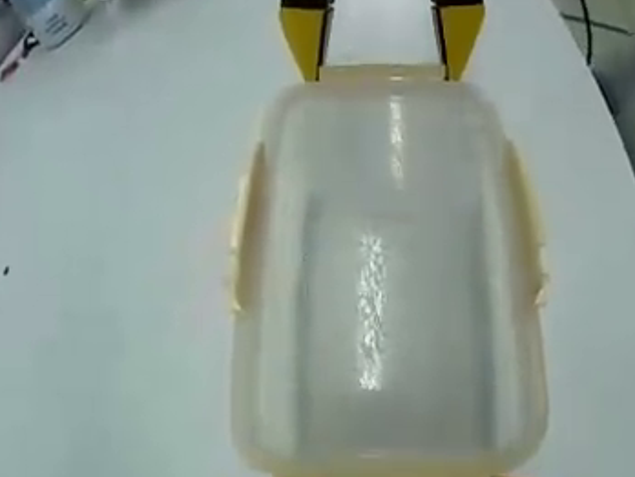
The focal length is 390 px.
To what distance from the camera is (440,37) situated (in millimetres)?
159

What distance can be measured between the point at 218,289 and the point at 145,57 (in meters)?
0.373

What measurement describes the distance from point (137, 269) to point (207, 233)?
2.58 inches

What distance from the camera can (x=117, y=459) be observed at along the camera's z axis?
22.0 cm

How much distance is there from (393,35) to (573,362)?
1.079ft

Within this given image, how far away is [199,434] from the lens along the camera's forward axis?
215 mm

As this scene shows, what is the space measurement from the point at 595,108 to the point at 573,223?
0.438 ft

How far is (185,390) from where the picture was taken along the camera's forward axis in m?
0.229

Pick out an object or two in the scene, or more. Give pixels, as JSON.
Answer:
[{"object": "clear plastic food container", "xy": [380, 291]}, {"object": "white round table", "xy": [72, 392]}]

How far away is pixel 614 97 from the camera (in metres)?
0.280

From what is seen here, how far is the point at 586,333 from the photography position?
186 mm

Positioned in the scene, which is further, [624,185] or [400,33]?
[400,33]

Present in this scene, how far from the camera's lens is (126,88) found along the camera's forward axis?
0.410 m

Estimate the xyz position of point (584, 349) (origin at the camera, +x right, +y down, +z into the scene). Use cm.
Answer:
(15.7, 6.3, 18.2)

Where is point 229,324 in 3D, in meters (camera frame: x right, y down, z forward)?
(-0.058, 0.052, 0.241)

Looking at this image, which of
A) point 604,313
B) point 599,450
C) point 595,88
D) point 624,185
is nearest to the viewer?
point 599,450

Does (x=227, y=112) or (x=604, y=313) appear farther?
(x=227, y=112)

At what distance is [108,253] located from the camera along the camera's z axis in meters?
0.296
